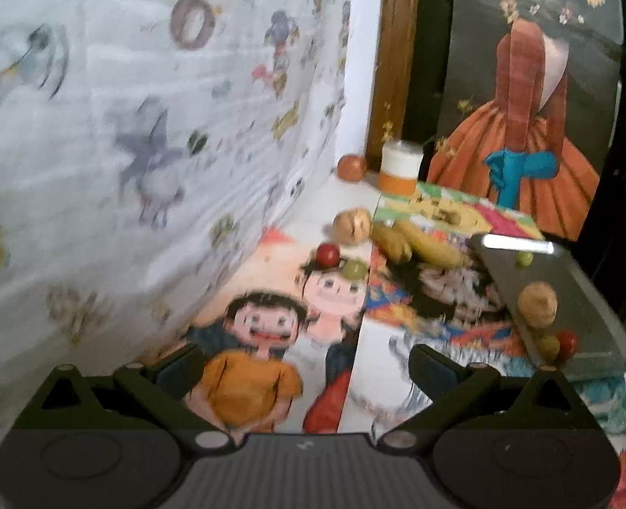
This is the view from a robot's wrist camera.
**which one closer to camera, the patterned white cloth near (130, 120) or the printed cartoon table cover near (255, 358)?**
the patterned white cloth

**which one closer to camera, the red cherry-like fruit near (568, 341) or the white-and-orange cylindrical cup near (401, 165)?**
the red cherry-like fruit

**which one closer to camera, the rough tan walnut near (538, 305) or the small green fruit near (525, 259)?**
the rough tan walnut

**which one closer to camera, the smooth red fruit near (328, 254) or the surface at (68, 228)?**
the surface at (68, 228)

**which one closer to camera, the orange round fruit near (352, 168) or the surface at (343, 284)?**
the surface at (343, 284)

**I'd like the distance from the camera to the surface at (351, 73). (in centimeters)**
63.7 centimeters

